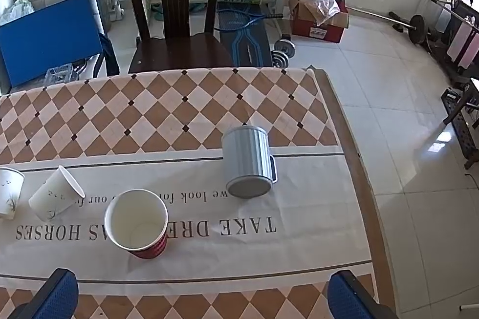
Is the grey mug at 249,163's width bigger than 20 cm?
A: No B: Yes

A

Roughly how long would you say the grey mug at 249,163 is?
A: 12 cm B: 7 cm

A

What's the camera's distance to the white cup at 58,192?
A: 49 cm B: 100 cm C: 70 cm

A

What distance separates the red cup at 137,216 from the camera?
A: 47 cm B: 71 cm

A

